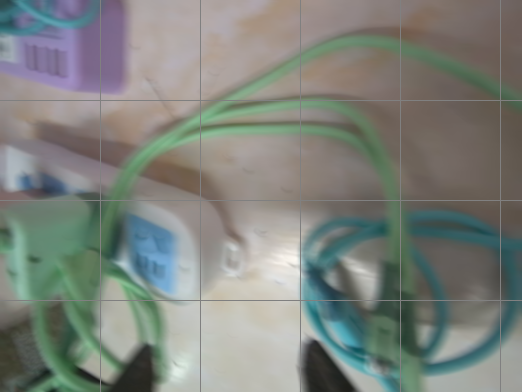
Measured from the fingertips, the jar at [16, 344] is 19.5 centimeters away.
